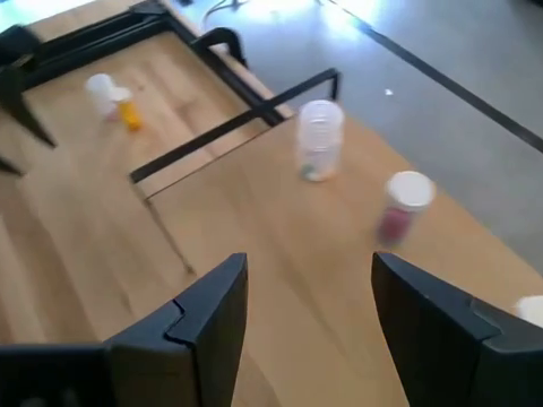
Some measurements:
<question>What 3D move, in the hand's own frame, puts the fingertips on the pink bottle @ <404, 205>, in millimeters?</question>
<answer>right: 65, then down: 24, then forward: 114</answer>
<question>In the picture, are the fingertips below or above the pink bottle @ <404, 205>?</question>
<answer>Below.</answer>
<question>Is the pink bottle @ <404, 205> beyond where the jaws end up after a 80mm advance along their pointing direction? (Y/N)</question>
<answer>Y.</answer>
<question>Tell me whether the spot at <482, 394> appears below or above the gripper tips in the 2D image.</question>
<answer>Below.</answer>
